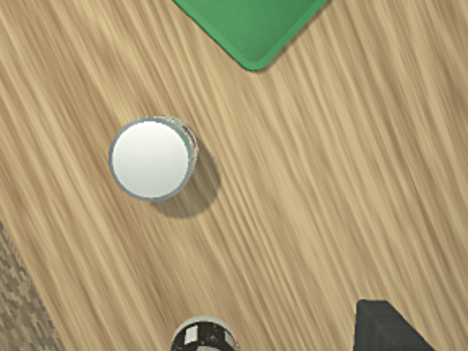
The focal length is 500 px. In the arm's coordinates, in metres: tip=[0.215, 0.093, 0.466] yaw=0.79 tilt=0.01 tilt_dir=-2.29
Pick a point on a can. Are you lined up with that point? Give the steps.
Can: at (153, 157)
Where the gripper would land: (198, 172)
Gap right in the image ~ -0.033 m
Gap up in the image ~ 0.025 m
Image right, in the arm's axes = (cos(yaw), sin(yaw)) = (cos(0.79), sin(0.79)) = (0.704, 0.710)
Image up, in the arm's axes = (-sin(yaw), cos(yaw)) = (-0.710, 0.704)
Move = gap right * image right + gap up * image up = -0.033 * (0.704, 0.710) + 0.025 * (-0.710, 0.704) = (-0.041, -0.006) m
Target = tip + move = (0.215, 0.093) + (-0.041, -0.006) = (0.174, 0.087) m
Distance to move = sqrt((-0.041)**2 + (-0.006)**2) = 0.041 m
Lined up (within 0.02 m)? 0.041 >= 0.02, so no
